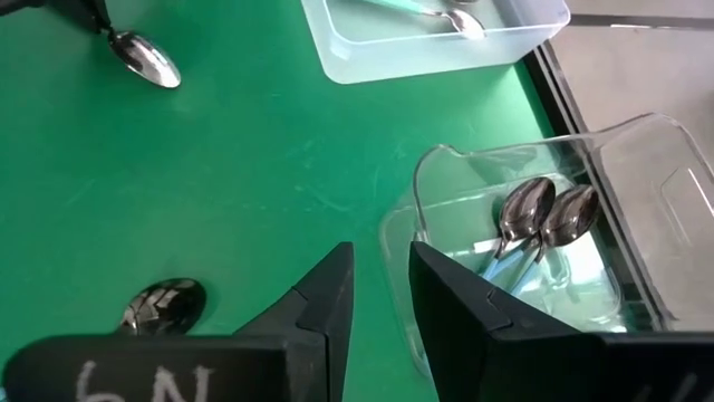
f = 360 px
Q: Compute the depth of the spot at <336, 101> in camera coordinates. [cm] Leave out the unit.
A: 34.0
Q: depth of the spot at <663, 152>
[cm] Leave out the unit.
A: 30.0
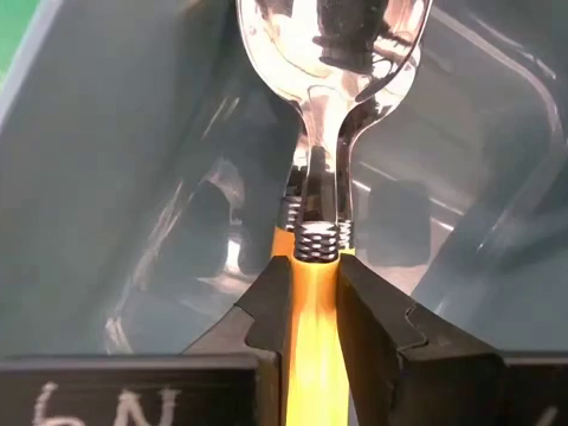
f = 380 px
Q: Compute the depth of the spot at <563, 32> in camera coordinates. [cm] Leave out the unit.
A: 11.7
Q: depth of the spot at <238, 318>
[cm] Leave out the unit.
A: 6.9
